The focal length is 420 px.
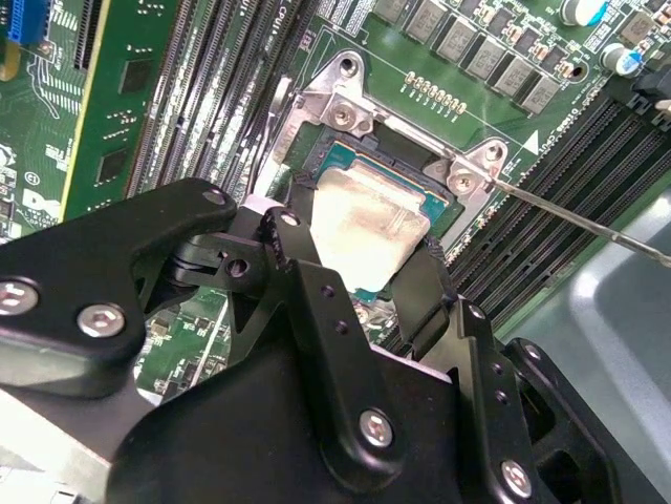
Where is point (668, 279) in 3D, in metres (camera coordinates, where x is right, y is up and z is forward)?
(0.112, -0.010, 0.138)

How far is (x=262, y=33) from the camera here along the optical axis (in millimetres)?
119

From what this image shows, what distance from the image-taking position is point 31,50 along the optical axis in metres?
0.125

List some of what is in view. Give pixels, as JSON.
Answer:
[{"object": "thin wire locking lever", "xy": [587, 218]}]

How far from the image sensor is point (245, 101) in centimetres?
13.0

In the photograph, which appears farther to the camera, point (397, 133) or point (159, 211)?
point (397, 133)

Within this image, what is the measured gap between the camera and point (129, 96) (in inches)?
4.52

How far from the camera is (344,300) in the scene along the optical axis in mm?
86

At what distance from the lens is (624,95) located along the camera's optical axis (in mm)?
118

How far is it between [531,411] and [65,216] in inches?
5.37

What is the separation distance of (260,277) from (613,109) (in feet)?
0.390

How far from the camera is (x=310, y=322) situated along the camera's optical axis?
7.6 cm

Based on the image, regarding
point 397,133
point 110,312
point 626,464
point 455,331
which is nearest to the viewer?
point 110,312

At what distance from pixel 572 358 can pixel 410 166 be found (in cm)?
9.5

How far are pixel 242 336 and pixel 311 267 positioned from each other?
0.086 ft

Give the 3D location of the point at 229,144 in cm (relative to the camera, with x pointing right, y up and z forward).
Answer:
(-3.5, 3.5, 13.8)

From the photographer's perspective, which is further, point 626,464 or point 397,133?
point 397,133

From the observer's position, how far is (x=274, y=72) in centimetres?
12.6
